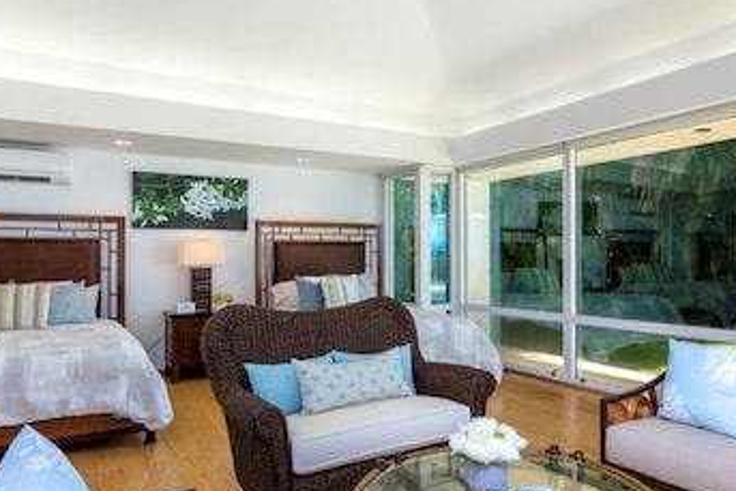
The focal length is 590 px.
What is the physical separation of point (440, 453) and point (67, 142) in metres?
4.99

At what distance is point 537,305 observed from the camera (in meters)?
6.12

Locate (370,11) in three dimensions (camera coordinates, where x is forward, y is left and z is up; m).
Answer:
(5.30, -0.05, 1.96)

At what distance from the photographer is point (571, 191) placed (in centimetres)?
570

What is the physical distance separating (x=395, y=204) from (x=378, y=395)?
4889 millimetres

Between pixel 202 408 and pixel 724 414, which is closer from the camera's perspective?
pixel 724 414

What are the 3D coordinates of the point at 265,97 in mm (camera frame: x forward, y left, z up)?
(6118, 979, 1418)

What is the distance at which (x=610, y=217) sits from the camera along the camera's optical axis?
5.44m

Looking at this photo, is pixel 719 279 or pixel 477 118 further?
pixel 477 118

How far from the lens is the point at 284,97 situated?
6.22 metres

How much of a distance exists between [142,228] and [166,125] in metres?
1.49

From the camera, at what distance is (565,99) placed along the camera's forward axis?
18.6ft

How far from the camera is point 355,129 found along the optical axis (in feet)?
21.0

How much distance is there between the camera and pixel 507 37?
207 inches

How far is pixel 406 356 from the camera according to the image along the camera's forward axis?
11.1ft

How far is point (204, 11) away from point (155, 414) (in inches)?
121

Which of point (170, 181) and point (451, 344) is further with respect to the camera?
point (170, 181)

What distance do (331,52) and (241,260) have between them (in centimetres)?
259

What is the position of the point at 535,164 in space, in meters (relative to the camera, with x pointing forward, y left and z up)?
(6.28, -1.80, 0.84)

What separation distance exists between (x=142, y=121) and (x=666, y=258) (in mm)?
4619

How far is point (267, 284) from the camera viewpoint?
6994 millimetres

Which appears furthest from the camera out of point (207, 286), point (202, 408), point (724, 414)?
point (207, 286)

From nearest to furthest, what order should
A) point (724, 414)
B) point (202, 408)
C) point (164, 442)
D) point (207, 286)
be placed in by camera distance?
1. point (724, 414)
2. point (164, 442)
3. point (202, 408)
4. point (207, 286)
